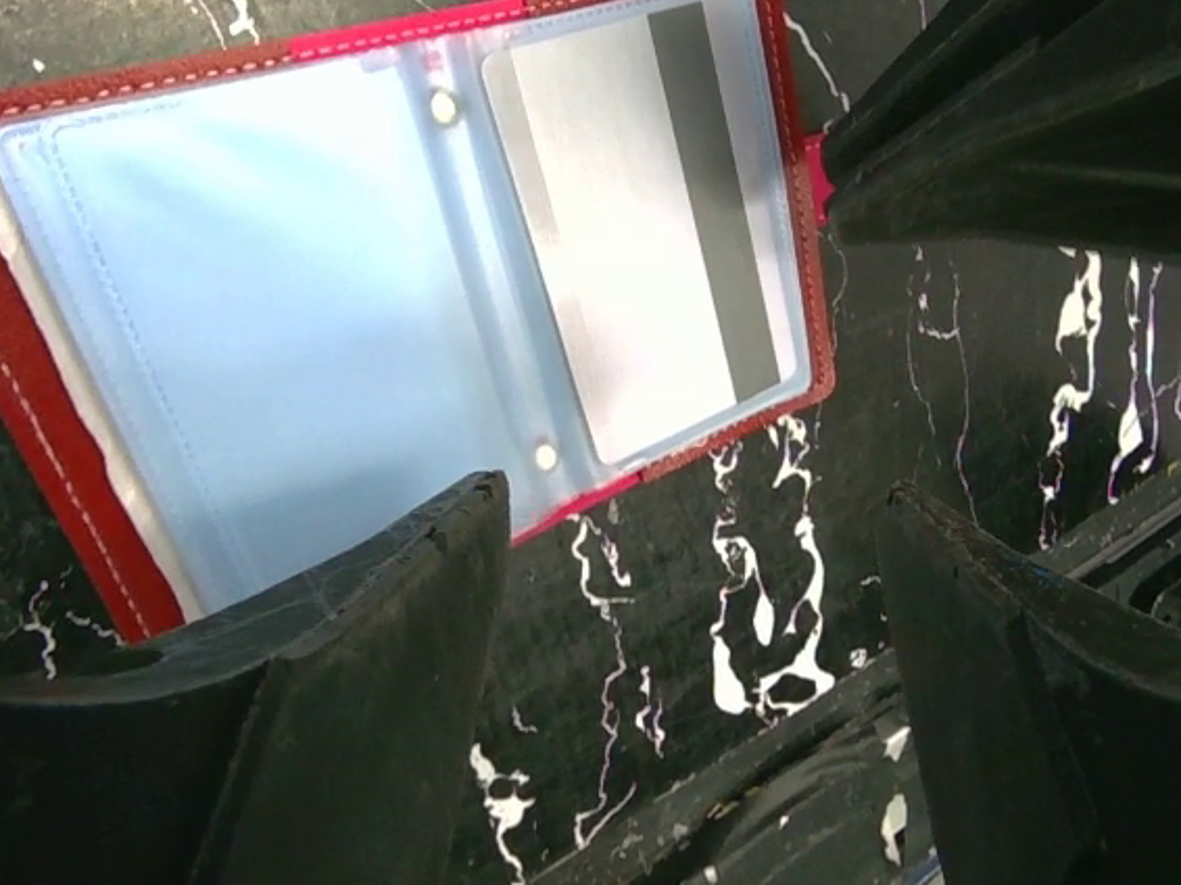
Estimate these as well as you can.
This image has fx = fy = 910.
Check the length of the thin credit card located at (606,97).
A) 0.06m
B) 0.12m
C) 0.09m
C)
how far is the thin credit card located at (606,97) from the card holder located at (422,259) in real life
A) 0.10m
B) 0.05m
B)
